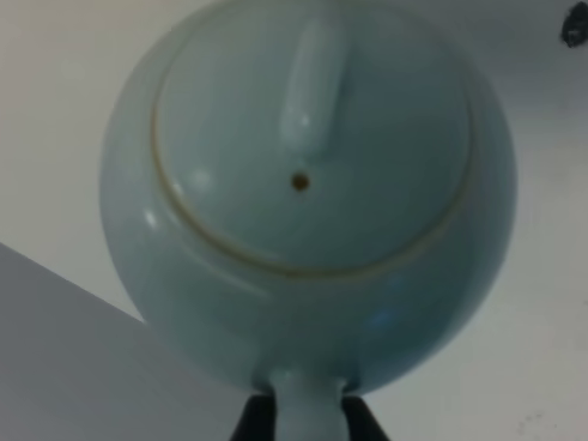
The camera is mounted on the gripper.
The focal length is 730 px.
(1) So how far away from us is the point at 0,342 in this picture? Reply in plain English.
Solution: From the lens, the point at 0,342 is about 53.1 centimeters away.
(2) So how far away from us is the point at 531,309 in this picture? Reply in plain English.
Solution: From the lens, the point at 531,309 is about 28.9 centimeters away.
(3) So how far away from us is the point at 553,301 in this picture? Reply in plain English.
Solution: From the lens, the point at 553,301 is about 28.2 centimeters away.
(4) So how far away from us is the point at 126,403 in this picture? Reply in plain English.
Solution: From the lens, the point at 126,403 is about 51.1 centimeters away.
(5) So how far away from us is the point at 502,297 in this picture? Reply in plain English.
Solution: From the lens, the point at 502,297 is about 29.0 centimeters away.
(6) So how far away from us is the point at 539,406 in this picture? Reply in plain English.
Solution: From the lens, the point at 539,406 is about 33.1 centimeters away.
